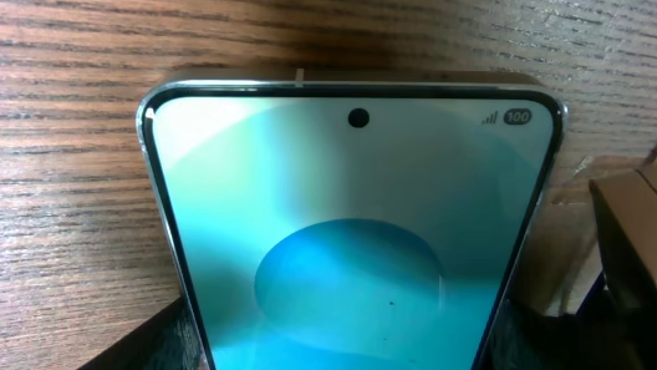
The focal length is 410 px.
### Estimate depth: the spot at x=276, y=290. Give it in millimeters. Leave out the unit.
86

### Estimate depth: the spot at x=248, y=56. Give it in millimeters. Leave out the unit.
71

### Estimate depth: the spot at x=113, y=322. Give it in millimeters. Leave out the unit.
96

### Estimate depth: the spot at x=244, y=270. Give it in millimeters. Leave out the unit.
83

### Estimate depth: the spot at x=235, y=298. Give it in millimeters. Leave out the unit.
87

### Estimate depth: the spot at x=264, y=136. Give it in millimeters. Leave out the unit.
66

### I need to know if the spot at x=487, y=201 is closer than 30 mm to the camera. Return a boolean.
False

